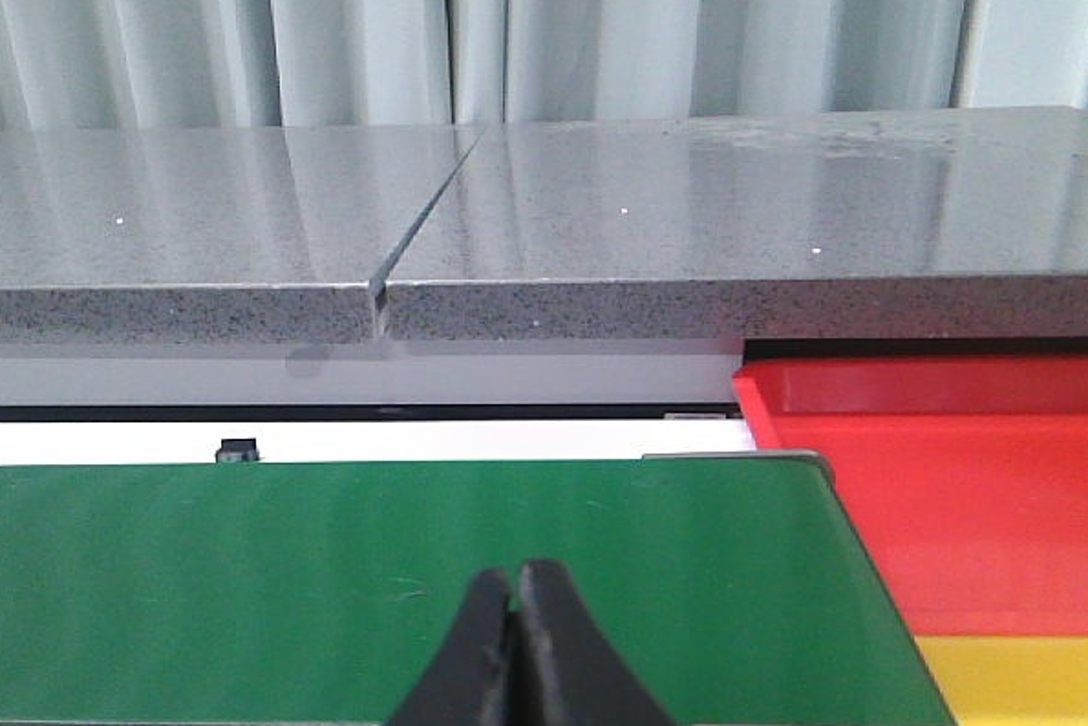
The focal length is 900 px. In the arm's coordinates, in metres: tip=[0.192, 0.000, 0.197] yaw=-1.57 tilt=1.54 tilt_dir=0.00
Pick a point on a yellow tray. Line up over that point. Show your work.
Yellow tray: pixel (1023, 693)
Where the gripper would land: below the image
Gap right in the image ≈ 0.180 m
Gap up in the image ≈ 0.173 m
Image right, in the arm's axes = (cos(yaw), sin(yaw)) = (cos(-1.57), sin(-1.57)) = (0.001, -1.000)
Image up, in the arm's axes = (-sin(yaw), cos(yaw)) = (1.000, 0.001)
Move = gap right · image right + gap up · image up = 0.180 · (0.001, -1.000) + 0.173 · (1.000, 0.001) = (0.173, -0.180) m
Goal = tip + move = (0.192, 0.000) + (0.173, -0.180) = (0.365, -0.180) m
Distance to move = √(0.173² + (-0.180)²) = 0.250 m
Lined up already (within 0.02 m)? 0.250 ≥ 0.02, so no
